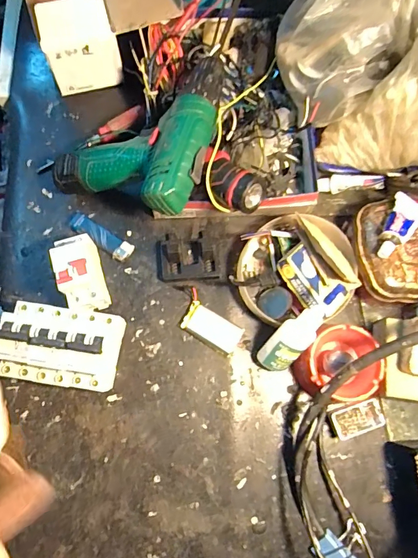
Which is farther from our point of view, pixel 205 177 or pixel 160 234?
pixel 160 234

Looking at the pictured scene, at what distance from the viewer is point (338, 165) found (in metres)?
0.485

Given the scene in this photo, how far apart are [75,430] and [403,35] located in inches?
20.91

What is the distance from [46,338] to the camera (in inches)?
15.02

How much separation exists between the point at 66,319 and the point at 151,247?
0.437 feet

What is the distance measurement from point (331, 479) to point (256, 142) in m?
0.376

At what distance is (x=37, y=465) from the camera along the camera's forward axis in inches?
16.62

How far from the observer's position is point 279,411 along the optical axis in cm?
44.5

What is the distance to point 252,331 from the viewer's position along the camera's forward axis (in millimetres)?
463

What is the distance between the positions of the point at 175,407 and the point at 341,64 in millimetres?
403

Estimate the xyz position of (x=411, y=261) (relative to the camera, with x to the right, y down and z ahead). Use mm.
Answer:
(220, -19, 433)

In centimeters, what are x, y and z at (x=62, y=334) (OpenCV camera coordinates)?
(-14.2, 5.4, 38.8)

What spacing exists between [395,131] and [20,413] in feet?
1.633

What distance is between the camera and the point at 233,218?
49.5 centimetres

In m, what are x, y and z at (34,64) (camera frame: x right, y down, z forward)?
(-0.232, -0.286, 0.530)

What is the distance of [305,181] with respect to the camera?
0.511 metres

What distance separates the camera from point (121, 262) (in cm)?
47.4

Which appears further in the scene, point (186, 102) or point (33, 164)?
point (33, 164)

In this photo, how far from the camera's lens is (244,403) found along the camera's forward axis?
445 millimetres

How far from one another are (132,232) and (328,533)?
1.280 feet
